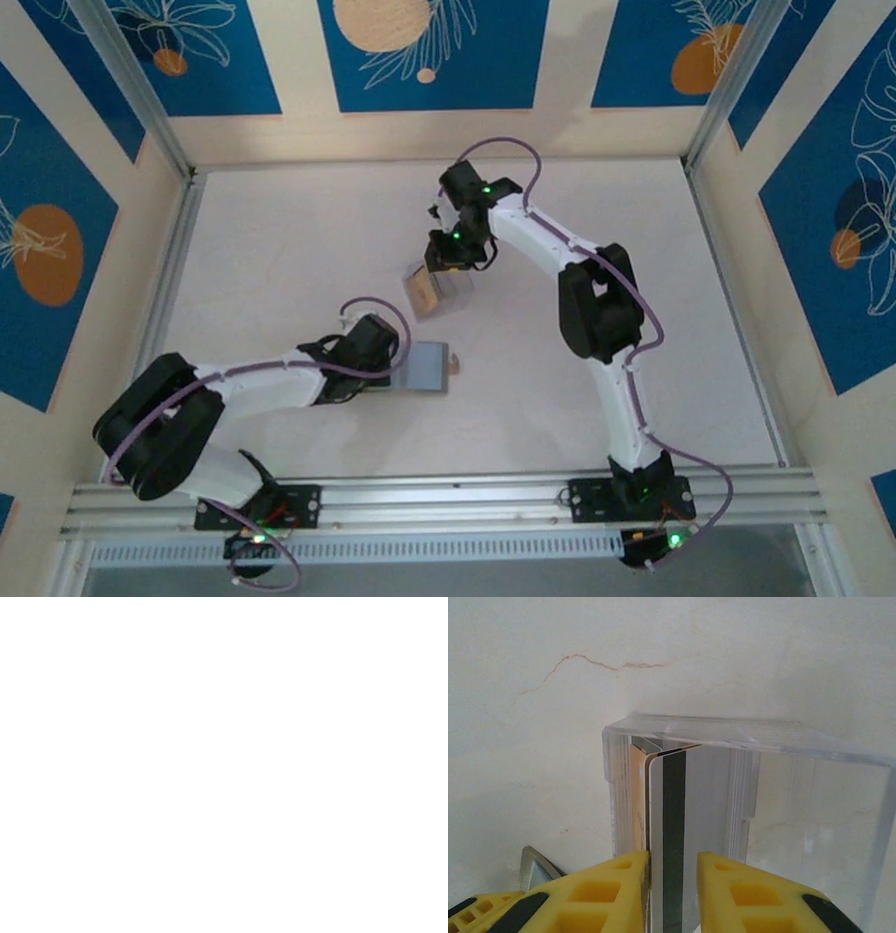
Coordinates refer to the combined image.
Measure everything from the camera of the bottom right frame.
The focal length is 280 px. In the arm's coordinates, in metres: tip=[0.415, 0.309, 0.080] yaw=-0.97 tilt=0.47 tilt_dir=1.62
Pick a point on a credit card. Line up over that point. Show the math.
Credit card: at (673, 800)
Spot straight below the gripper: (684, 851)
Offset right in the image ≈ -0.003 m
Offset up in the image ≈ 0.020 m
Image right, in the arm's axes = (cos(yaw), sin(yaw)) = (cos(-0.97), sin(-0.97)) = (0.565, -0.825)
Image up, in the arm's axes = (-sin(yaw), cos(yaw)) = (0.825, 0.565)
Move = offset right · image right + offset up · image up = -0.003 · (0.565, -0.825) + 0.020 · (0.825, 0.565) = (0.015, 0.014) m
Goal = tip + move = (0.415, 0.309) + (0.015, 0.014) = (0.430, 0.323) m
Length of the move = √(0.015² + 0.014²) = 0.021 m
Lined up before moving (within 0.02 m)? 0.021 ≥ 0.02, so no
